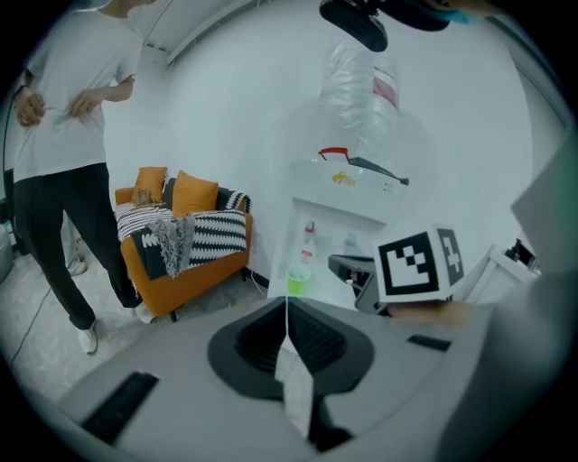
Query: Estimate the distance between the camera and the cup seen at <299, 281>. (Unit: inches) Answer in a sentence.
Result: Relative to the camera, the cup seen at <299, 281> sits at a depth of 12.8 inches.
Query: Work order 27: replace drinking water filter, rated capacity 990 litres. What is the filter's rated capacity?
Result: The filter's rated capacity is 990 litres.
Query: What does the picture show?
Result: A wide-angle view from a gripper shows a room with a person in a white T-shirt, an orange sofa, and a white water dispenser with a large clear bottle on top.
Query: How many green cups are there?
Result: There is one green cup.
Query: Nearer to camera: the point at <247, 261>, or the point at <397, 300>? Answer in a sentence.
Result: In the comparison between the point at <247, 261> and the point at <397, 300>, the closer to the camera is the point at <397, 300>.
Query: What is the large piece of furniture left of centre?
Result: It is a sofa.
